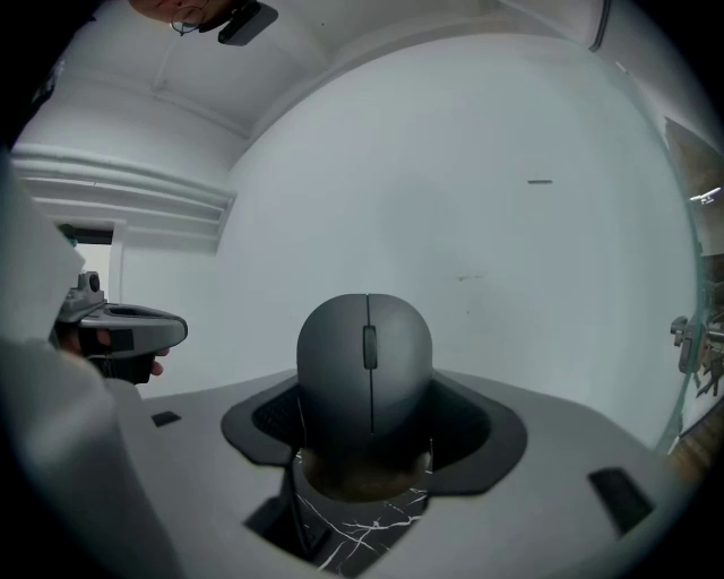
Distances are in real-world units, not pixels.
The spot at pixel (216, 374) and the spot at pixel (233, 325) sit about 64.1 cm from each other.
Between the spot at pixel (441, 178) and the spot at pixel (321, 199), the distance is 49.2 cm.
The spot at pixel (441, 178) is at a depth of 46.3 cm.
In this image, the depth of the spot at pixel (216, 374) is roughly 121.7 cm.
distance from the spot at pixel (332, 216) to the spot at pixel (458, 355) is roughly 68.0 cm
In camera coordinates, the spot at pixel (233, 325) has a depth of 115.7 cm.
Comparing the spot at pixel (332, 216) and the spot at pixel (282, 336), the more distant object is the spot at pixel (282, 336).
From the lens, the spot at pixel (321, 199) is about 69.2 cm away.
